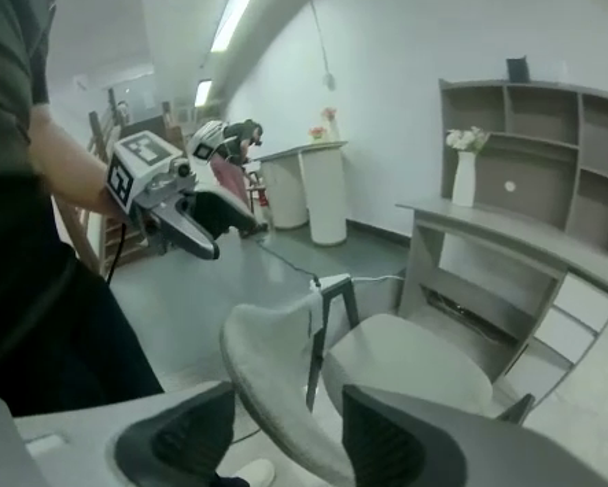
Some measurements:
Operator: Estimate the distance that separates pixel (445,302) and pixel (456,280). Answer in cm.
Robot: 32.9
Operator: Camera-wise, pixel (437,150) or pixel (137,191), which is closer?
Robot: pixel (137,191)
Operator: Please tell me the depth of pixel (456,280) as seen from the camera. Answer in cm.
Robot: 101.3
Operator: Is pixel (238,205) at less than 56cm from the camera? (yes/no)
Robot: yes
Operator: What's the z-distance of pixel (445,302) from the camera? Answer in cm.
Robot: 124.7
